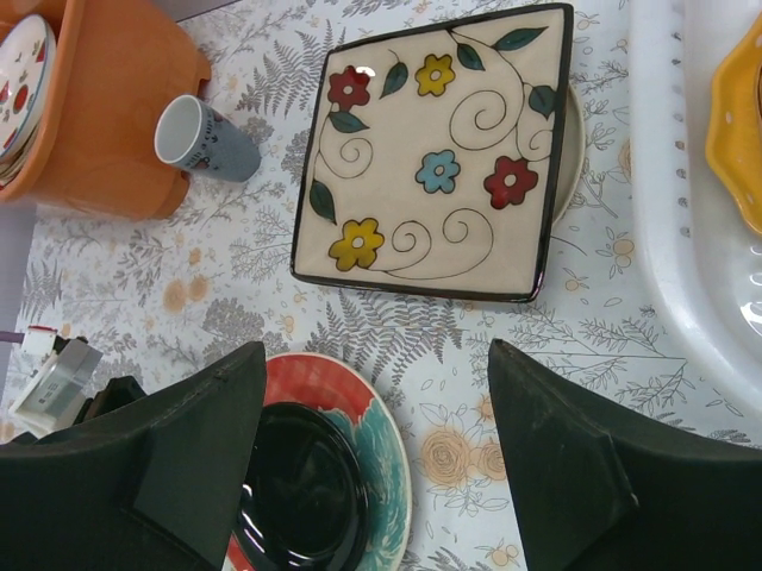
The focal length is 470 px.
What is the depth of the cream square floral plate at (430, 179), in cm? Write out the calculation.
Physical size ≈ 21.3 cm
Edges: (416, 293), (446, 22)
Size in the image = sqrt((446 - 416)^2 + (293 - 22)^2) = 273 px
Distance = focal length * physical size / size in the image = 470 * 21.3 / 273 = 36.7 cm
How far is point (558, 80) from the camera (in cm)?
31.1
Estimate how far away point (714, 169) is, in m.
0.276
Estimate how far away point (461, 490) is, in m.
0.353
